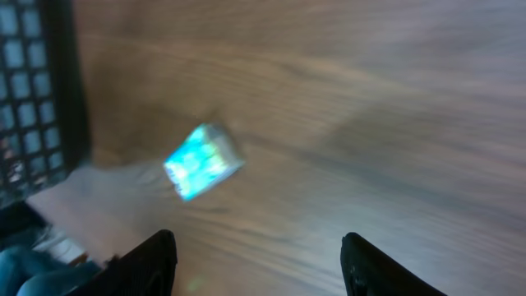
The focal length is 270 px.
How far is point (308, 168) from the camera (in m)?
0.222
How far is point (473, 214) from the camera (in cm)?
16.7
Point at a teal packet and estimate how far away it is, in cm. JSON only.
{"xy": [203, 160], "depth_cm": 24.7}
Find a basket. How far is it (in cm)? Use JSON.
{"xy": [37, 90], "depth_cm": 33.6}
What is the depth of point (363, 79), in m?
0.183
